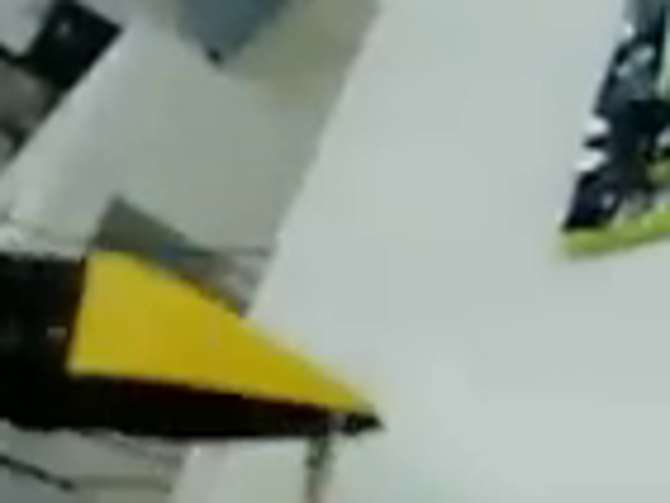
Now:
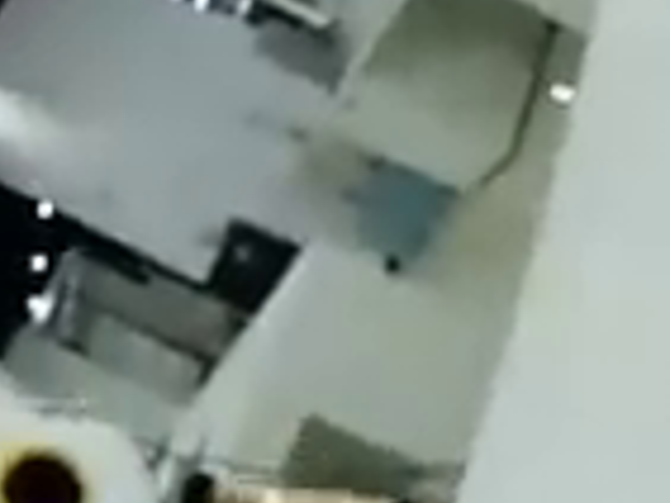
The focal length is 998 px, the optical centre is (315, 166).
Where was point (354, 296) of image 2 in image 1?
[171, 83]
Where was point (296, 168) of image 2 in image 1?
out of view
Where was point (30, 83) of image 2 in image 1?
out of view
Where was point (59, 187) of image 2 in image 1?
out of view
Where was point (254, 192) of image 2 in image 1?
out of view
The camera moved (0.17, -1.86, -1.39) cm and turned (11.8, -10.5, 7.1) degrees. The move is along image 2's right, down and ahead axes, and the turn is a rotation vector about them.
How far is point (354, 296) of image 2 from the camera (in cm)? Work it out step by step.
In image 1: (171, 83)
Lens distortion: small
Without the rotation = (171, 83) rotated by (-11.8, 10.5, -7.1) degrees = (358, 296)
Parallax in x = 358 - 354 = 4 px, too small to triangulate
Depth by eye ≈ 224.4 cm
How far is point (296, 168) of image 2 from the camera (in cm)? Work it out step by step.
In image 1: out of view, so can't triangulate
Depth by eye ≈ 488.0 cm
